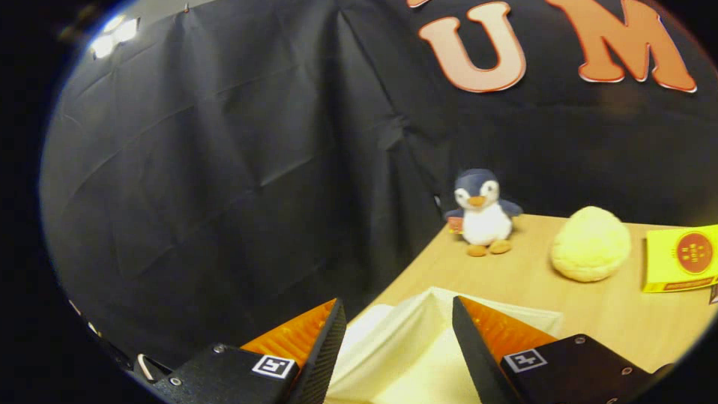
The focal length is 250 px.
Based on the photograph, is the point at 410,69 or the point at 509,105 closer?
the point at 509,105

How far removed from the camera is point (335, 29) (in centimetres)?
72.3

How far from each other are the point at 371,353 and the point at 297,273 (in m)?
0.610

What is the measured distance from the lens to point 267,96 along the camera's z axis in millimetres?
691

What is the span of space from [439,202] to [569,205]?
20.05 inches

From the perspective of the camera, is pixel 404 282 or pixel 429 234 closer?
pixel 404 282

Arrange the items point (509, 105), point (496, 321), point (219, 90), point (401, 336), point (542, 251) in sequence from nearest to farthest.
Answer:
point (496, 321), point (401, 336), point (542, 251), point (509, 105), point (219, 90)

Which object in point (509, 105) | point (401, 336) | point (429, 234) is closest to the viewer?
point (401, 336)

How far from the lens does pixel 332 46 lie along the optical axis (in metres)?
0.743

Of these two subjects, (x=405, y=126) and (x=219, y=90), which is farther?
(x=405, y=126)

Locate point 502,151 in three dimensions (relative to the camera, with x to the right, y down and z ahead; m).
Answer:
(0.426, -0.179, 0.635)

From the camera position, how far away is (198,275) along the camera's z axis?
637mm

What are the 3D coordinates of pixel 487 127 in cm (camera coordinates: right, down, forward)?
(37.6, -25.8, 63.1)

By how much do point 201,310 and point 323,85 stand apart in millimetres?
983

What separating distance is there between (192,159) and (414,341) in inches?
29.88

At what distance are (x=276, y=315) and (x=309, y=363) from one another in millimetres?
864

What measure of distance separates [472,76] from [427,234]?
0.716 metres

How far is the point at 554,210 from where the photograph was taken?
22.52 inches

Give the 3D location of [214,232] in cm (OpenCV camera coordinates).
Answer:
(-45.3, 10.7, 66.8)

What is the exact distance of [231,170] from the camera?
0.680 meters

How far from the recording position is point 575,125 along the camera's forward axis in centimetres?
39.8

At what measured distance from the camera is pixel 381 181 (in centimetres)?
91.8

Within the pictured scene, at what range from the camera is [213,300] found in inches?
26.06
